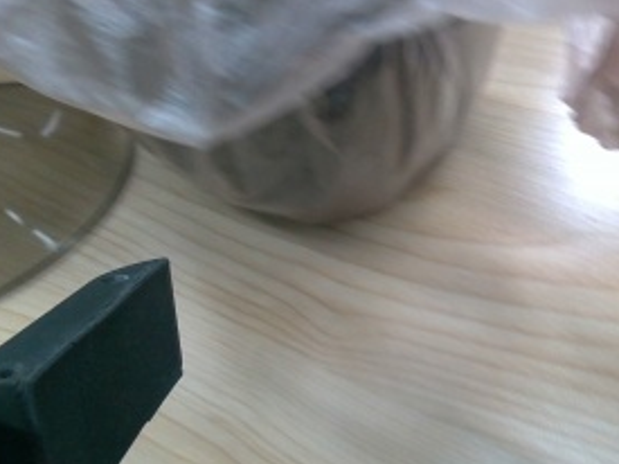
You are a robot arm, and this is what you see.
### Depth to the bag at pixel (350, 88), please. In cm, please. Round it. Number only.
12

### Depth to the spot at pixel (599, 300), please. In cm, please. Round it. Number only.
15

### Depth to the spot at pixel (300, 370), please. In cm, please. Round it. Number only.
14

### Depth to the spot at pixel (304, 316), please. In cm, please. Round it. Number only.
15

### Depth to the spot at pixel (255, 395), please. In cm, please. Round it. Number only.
14

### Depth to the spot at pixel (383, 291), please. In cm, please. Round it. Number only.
16

